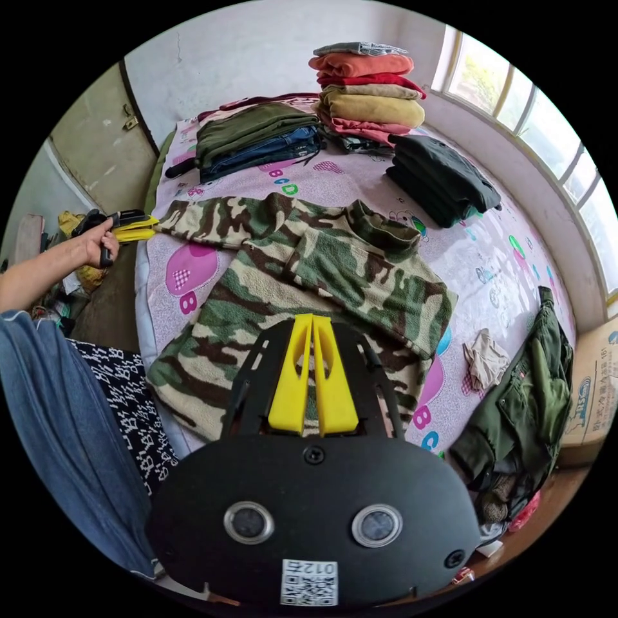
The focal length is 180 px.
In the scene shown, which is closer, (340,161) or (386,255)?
(386,255)

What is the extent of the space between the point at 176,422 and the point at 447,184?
89.5 centimetres

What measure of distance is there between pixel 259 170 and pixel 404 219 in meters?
0.51

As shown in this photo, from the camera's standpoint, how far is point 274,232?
1.244ft

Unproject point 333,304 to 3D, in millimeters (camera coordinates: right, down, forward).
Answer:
(42, -19, 354)

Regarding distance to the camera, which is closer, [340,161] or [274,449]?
[274,449]

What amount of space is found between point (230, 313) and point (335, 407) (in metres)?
0.32

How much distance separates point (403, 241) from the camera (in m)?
0.35

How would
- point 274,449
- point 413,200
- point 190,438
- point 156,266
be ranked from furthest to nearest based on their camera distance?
point 413,200 > point 156,266 > point 190,438 > point 274,449

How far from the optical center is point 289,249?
1.234ft

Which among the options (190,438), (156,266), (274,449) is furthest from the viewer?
(156,266)

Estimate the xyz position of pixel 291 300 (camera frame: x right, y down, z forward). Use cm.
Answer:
(-4.0, -2.7, 35.4)

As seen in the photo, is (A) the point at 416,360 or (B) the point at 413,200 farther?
(B) the point at 413,200

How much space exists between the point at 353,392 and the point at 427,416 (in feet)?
1.25

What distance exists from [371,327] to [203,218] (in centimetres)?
50.1

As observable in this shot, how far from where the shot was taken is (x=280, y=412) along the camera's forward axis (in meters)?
0.06

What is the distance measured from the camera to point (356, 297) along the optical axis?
35.5 centimetres

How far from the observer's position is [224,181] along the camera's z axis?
470 millimetres

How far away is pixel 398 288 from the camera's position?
14.36 inches

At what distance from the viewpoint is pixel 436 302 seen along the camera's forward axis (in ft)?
1.16

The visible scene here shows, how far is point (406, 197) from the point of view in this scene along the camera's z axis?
0.49 m

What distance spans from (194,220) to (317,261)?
36.3 centimetres

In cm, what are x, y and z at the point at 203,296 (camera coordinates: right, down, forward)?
(-23.3, -3.8, 34.8)
